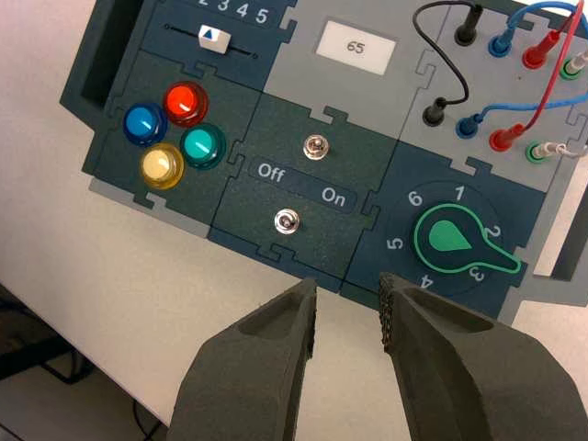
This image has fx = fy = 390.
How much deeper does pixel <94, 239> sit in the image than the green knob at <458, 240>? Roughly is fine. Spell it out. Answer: One hundred twenty-six millimetres.
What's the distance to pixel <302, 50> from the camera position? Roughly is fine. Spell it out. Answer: Two hundred seventy-one millimetres.
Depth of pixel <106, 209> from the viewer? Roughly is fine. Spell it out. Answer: Three hundred sixty-three millimetres.
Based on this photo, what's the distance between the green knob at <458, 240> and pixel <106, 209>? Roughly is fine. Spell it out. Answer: Three hundred millimetres.
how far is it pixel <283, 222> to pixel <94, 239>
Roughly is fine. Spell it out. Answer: One hundred ninety-nine millimetres.
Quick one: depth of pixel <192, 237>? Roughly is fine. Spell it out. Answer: Three hundred forty-one millimetres.
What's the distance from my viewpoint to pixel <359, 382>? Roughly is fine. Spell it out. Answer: Three hundred nineteen millimetres.
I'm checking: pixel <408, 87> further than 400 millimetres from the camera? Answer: No.
